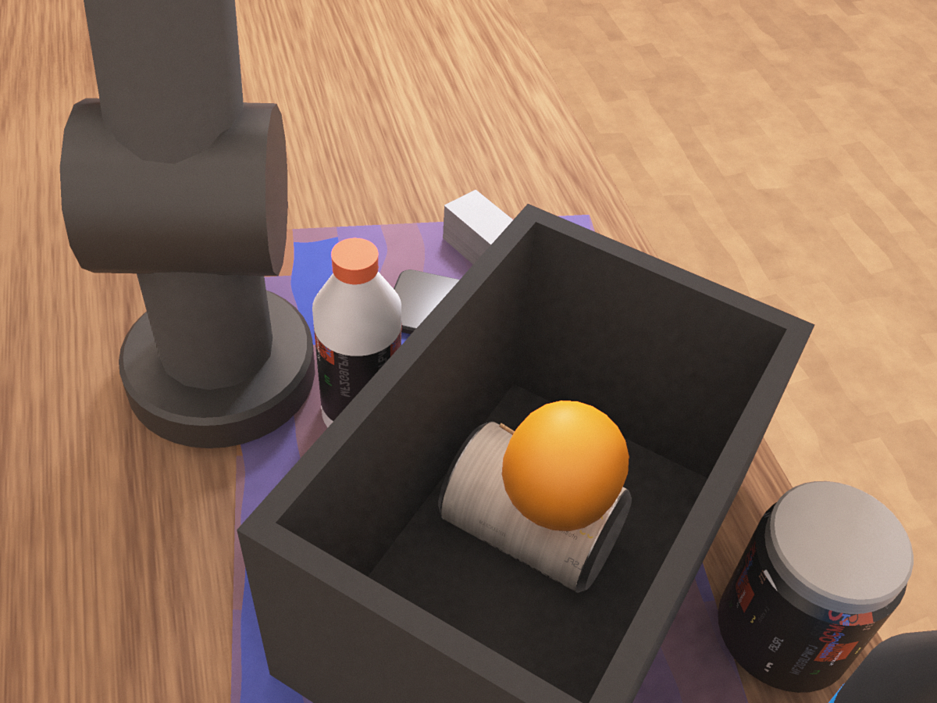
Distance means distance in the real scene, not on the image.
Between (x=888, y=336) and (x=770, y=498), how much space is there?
1.374 meters

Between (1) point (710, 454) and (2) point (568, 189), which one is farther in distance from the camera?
(2) point (568, 189)

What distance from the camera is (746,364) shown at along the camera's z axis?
63.6 centimetres

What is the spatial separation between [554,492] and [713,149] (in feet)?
6.323

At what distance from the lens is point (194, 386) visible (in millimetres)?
717

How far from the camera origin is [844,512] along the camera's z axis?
57.7 centimetres

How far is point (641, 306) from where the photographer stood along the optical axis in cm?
65.2

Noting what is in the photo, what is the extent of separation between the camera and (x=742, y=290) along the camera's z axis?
2015 millimetres

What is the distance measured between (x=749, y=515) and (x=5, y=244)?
2.150 ft

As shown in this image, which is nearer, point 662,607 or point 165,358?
point 662,607

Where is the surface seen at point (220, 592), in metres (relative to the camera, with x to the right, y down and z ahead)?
(-0.163, 0.158, 0.653)

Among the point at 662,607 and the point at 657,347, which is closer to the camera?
the point at 662,607

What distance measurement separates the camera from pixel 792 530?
567mm

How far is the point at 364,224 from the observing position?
900 millimetres

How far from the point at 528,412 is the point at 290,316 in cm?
19.8

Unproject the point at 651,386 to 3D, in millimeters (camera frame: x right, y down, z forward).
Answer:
(129, 24, 696)

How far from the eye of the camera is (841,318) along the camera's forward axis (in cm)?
197.7
